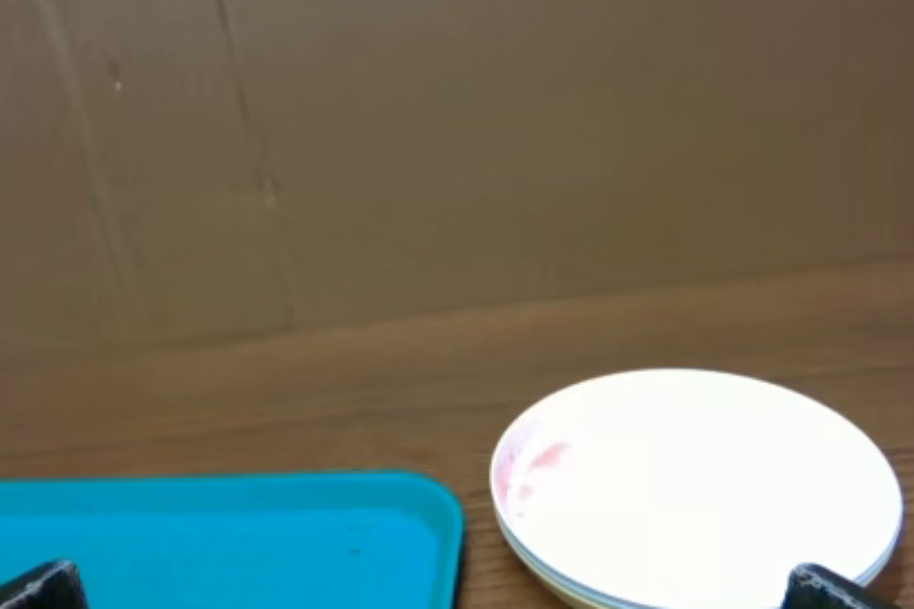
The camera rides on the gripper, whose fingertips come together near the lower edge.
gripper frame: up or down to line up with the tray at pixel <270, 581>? Down.
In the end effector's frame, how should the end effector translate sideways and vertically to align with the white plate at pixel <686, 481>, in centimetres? Right: 13.3 centimetres, down: 15.5 centimetres.
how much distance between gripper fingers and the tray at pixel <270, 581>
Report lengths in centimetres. Approximately 29.0 centimetres.
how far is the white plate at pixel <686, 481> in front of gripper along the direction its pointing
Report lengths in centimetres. Approximately 24.2 centimetres.
